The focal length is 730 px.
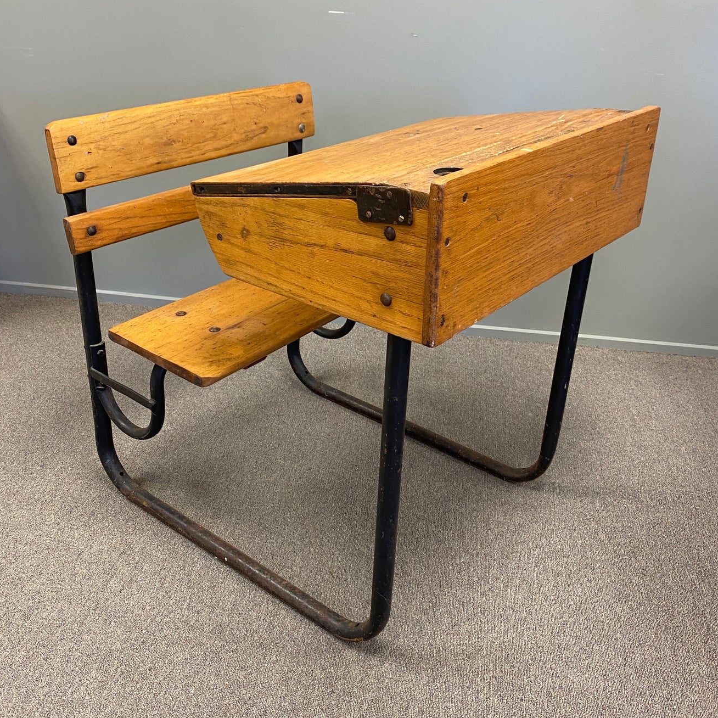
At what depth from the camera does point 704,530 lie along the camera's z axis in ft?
4.99

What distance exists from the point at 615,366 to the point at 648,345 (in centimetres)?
17

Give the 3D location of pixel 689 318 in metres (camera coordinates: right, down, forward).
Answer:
(0.98, -0.12, 2.18)

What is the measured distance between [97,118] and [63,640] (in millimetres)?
892

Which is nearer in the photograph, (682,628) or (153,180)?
(682,628)

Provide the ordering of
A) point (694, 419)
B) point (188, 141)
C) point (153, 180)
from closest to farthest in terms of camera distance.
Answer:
1. point (188, 141)
2. point (694, 419)
3. point (153, 180)

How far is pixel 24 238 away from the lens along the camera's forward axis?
98.3 inches

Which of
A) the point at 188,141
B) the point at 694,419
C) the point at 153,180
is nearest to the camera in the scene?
the point at 188,141

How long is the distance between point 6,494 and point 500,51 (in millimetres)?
1636

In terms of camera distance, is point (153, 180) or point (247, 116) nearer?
point (247, 116)

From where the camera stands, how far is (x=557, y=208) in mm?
1018

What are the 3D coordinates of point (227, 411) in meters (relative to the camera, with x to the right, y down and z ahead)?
(-0.34, 0.14, 1.88)

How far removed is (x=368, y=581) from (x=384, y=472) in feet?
1.25

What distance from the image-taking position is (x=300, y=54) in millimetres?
2046

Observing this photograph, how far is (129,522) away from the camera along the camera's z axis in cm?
151

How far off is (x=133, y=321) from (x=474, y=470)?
0.83 m

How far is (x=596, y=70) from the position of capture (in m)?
1.91

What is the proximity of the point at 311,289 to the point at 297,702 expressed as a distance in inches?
25.9

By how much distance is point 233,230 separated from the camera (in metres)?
1.06

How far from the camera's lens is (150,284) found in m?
2.46

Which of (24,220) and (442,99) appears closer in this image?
(442,99)

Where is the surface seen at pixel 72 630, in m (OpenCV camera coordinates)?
(-0.50, 0.47, 1.26)

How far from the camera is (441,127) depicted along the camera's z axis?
132 centimetres
